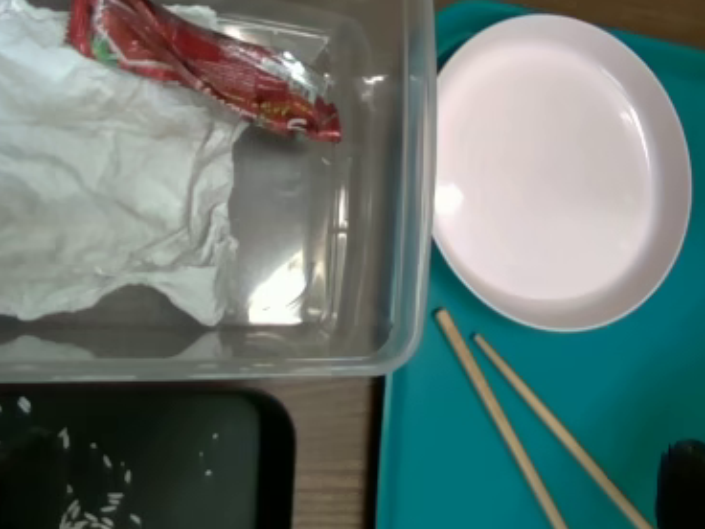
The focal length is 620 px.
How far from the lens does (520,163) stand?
0.374 meters

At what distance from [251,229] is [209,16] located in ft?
0.359

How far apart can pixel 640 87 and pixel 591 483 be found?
0.815 feet

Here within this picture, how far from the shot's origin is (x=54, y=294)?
0.925ft

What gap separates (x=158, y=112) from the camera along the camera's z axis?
0.945 ft

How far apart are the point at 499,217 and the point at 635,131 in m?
0.114

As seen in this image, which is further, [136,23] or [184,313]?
[184,313]

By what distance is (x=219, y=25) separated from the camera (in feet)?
1.053

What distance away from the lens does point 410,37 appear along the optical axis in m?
0.250

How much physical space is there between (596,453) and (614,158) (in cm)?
18.5

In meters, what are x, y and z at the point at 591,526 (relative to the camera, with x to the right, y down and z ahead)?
(0.145, 0.158, 0.378)

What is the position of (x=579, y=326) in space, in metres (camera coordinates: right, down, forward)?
(0.134, 0.037, 0.365)

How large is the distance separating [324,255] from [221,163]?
0.080 m

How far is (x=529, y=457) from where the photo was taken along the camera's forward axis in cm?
36.8

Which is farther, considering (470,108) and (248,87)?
(470,108)

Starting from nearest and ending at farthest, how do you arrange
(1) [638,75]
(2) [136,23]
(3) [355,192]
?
(2) [136,23] < (3) [355,192] < (1) [638,75]

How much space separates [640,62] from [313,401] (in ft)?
0.938

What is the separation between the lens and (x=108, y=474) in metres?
0.304

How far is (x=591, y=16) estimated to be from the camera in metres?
0.400

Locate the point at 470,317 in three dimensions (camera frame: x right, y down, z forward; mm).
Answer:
(69, 30, 362)

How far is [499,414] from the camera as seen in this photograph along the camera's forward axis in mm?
363

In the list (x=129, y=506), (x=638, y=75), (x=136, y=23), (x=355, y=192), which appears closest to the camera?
(x=136, y=23)

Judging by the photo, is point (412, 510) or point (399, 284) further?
point (412, 510)
